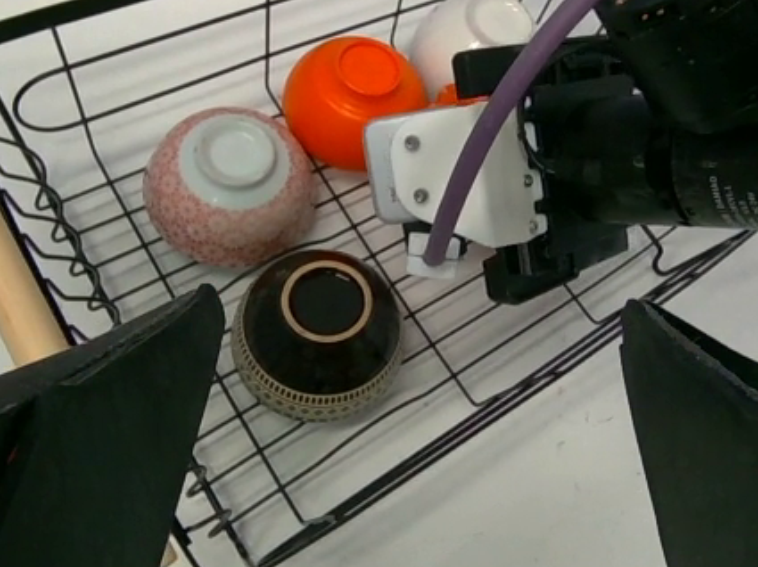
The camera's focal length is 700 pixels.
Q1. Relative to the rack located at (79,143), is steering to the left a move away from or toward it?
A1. toward

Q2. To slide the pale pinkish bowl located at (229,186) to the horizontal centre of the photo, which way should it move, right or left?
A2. right

